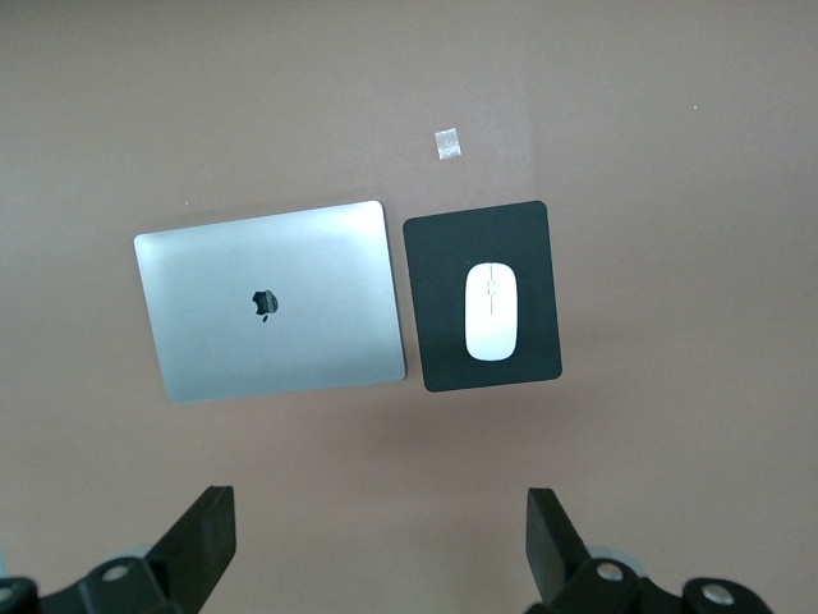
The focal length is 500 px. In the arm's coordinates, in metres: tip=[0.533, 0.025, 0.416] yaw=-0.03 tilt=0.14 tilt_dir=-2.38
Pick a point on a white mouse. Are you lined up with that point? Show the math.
White mouse: pixel (490, 280)
Spot straight below the gripper: (439, 298)
Offset right in the image ≈ 0.057 m
Offset up in the image ≈ 0.020 m
Image right, in the arm's axes = (cos(yaw), sin(yaw)) = (cos(-0.03), sin(-0.03)) = (1.000, -0.030)
Image up, in the arm's axes = (-sin(yaw), cos(yaw)) = (0.030, 1.000)
Move = offset right * image right + offset up * image up = 0.057 * (1.000, -0.030) + 0.020 * (0.030, 1.000) = (0.058, 0.018) m
New position = tip + move = (0.533, 0.025) + (0.058, 0.018) = (0.591, 0.043) m
Length of the move = sqrt(0.058^2 + 0.018^2) = 0.061 m
Lined up (within 0.02 m)? 0.061 >= 0.02, so no
